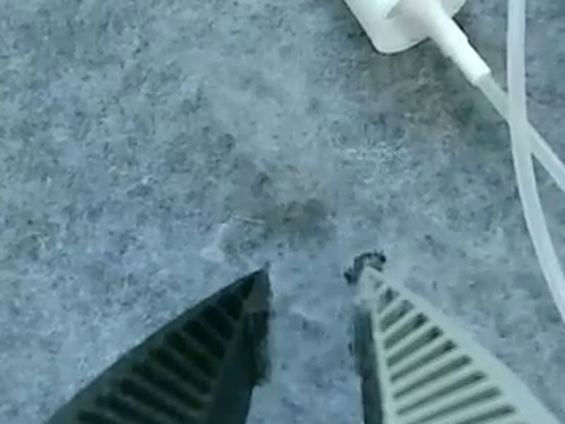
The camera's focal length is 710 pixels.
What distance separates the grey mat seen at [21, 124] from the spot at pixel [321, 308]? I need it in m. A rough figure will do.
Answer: Straight line: 0.08 m.
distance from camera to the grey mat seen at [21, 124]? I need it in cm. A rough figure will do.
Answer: Roughly 16 cm.
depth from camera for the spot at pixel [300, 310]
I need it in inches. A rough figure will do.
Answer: Estimated at 6 in.
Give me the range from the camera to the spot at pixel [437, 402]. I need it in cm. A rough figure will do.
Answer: Approximately 10 cm.
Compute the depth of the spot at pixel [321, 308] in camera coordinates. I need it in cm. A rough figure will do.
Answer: Somewhere near 14 cm.
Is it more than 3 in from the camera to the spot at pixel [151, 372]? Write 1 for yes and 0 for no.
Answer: 1
